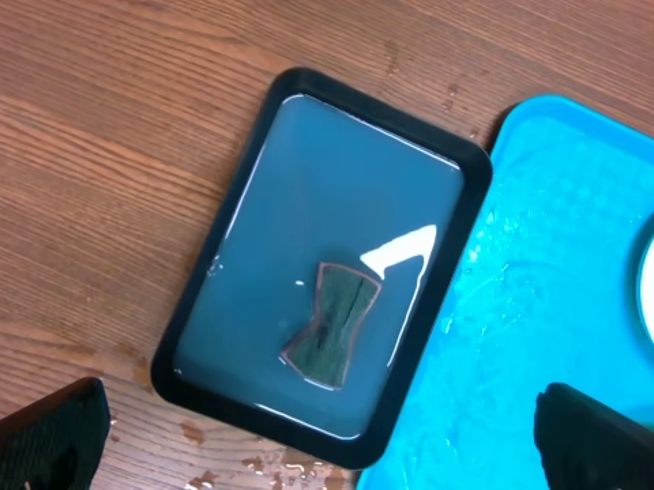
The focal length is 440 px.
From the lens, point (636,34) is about 0.41 m away.
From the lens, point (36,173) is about 0.35 m away.
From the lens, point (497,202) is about 0.39 m away.
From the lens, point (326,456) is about 0.34 m away.
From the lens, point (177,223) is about 0.36 m away.
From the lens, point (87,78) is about 0.36 m away.
